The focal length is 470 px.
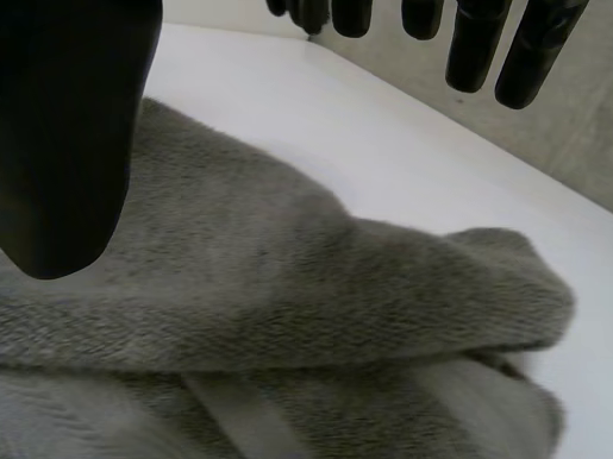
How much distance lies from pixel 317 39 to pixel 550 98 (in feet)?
1.64

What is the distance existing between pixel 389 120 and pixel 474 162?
0.499 ft

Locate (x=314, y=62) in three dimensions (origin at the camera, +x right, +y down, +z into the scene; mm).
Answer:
(16, -313, 863)

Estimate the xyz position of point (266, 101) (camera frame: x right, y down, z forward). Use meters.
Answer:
(-0.061, -0.195, 0.710)

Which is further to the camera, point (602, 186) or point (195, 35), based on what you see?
point (195, 35)

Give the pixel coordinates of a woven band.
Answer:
(250, 435)

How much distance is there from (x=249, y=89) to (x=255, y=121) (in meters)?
0.09

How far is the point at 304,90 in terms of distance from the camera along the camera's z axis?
763mm

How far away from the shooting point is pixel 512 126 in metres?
0.72

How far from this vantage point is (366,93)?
0.80 metres

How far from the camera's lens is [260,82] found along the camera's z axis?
0.75m

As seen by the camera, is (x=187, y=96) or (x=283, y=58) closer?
(x=187, y=96)

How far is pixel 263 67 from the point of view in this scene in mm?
791

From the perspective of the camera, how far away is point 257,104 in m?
0.70

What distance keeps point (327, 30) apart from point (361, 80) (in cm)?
18.4

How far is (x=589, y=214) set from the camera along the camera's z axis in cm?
61.1

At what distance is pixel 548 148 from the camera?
68.9 centimetres
